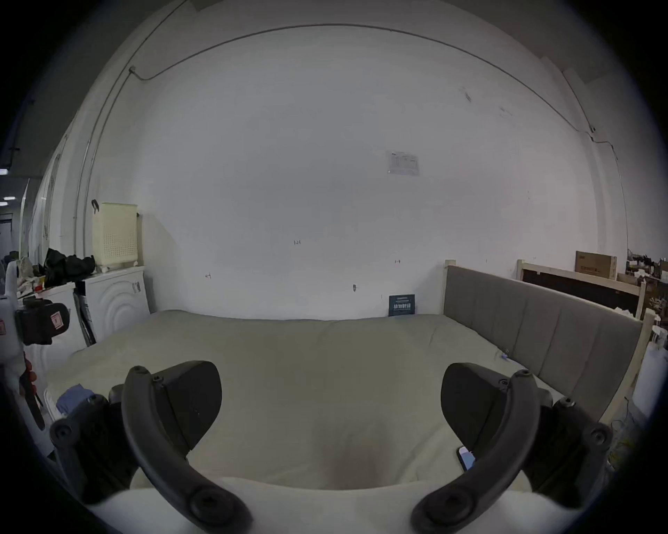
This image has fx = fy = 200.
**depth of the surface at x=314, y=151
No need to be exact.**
approximately 1084mm

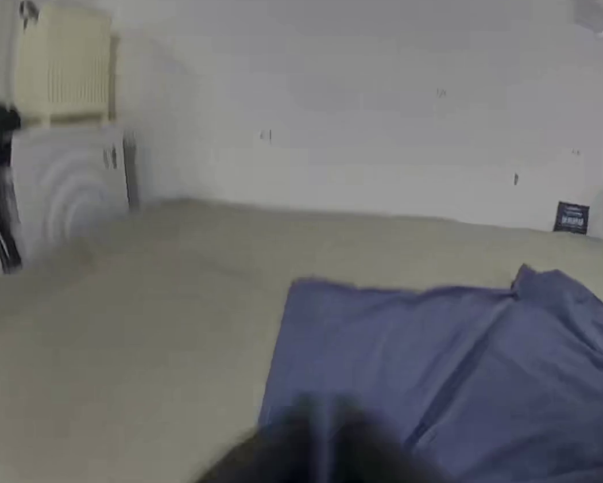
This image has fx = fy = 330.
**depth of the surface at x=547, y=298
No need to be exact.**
approximately 472mm

